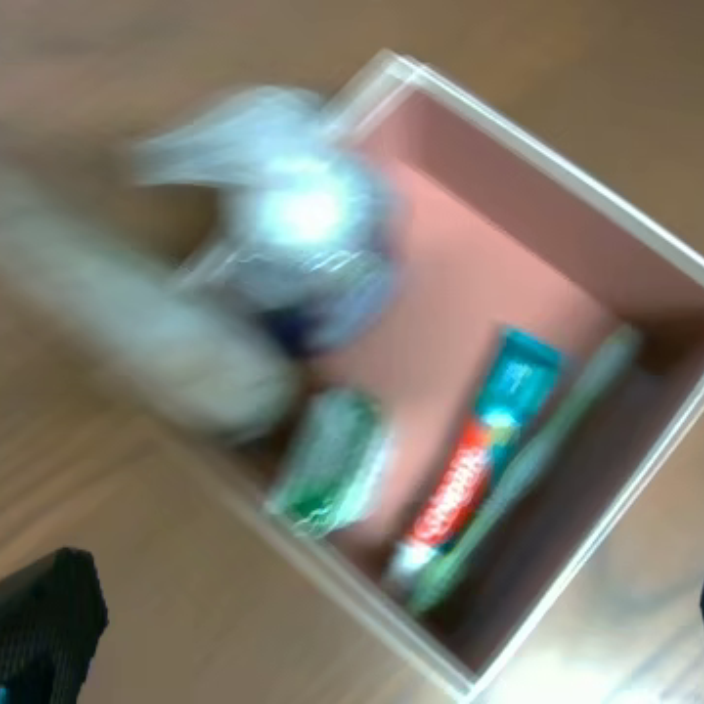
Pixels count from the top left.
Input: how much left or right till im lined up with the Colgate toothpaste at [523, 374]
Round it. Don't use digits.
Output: Right: seven centimetres.
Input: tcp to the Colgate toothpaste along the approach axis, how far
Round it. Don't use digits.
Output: Twenty-one centimetres.
